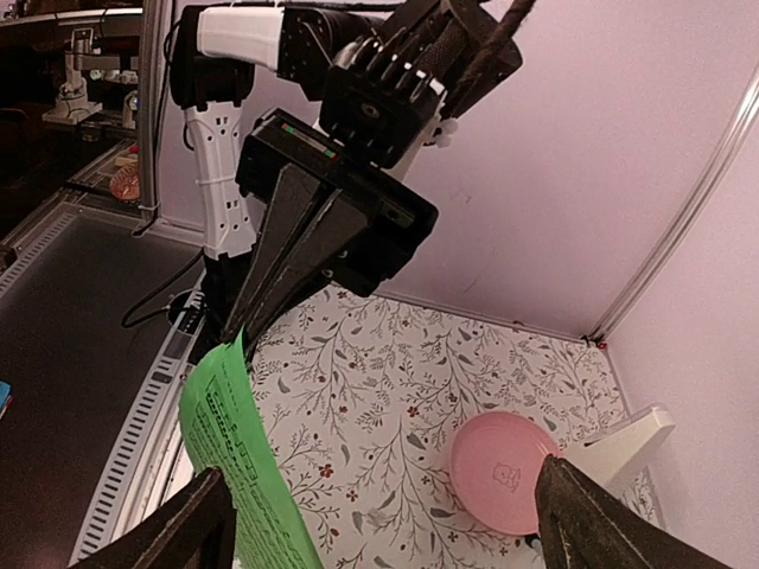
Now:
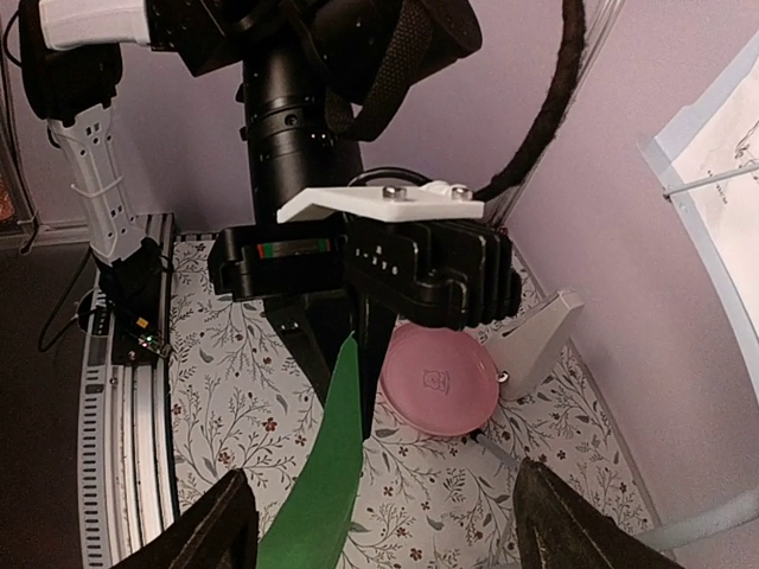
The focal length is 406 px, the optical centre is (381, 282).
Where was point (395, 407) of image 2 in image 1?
[458, 491]
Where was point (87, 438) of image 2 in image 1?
[136, 418]
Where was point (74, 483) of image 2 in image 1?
[106, 454]
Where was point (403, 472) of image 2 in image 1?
[446, 558]
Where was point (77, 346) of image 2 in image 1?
[159, 334]
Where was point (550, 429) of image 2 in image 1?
hidden
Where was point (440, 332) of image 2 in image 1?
[522, 429]
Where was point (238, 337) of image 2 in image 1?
[321, 378]
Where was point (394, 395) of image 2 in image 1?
[460, 479]
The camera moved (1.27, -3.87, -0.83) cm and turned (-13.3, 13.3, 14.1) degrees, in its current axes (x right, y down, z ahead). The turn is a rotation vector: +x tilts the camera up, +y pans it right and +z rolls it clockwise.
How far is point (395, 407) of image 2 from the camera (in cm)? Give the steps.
In image 1: (458, 491)
Lens distortion: too large to triangulate
Estimated depth ~ 56.2 cm
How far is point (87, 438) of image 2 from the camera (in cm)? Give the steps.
In image 1: (136, 418)
Lens distortion: too large to triangulate
Estimated depth ~ 40.4 cm
